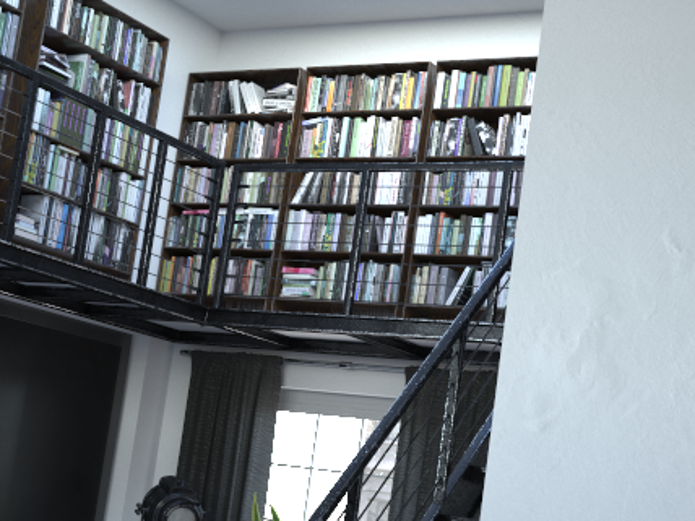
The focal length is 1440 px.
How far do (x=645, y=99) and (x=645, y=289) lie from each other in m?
0.40

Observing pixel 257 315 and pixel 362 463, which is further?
pixel 257 315

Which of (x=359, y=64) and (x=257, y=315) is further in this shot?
(x=359, y=64)

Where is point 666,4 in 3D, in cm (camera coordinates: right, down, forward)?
(66, -53, 299)

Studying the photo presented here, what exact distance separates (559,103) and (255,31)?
663cm

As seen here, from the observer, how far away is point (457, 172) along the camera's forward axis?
26.9 ft

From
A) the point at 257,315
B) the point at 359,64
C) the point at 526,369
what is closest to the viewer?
the point at 526,369

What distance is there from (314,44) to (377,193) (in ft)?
4.38

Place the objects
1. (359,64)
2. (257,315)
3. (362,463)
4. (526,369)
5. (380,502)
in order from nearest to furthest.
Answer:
(526,369) → (362,463) → (257,315) → (380,502) → (359,64)

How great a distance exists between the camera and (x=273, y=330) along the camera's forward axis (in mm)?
8518

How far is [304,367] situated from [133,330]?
1.08 metres

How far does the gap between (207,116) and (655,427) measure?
668 centimetres

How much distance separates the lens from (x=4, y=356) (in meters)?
8.15

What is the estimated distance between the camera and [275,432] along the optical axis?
8924 mm

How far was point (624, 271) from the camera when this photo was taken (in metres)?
2.90

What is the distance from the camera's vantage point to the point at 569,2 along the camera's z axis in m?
3.10

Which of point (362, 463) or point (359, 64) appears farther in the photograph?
point (359, 64)

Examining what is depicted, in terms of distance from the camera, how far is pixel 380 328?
746cm

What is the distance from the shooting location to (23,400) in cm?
829

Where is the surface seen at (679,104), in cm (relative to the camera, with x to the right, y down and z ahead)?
(67, -31, 292)

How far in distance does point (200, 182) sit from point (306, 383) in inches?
58.0

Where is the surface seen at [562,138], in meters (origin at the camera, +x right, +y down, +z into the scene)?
(0.45, -0.26, 3.04)

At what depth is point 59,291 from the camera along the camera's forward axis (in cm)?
791
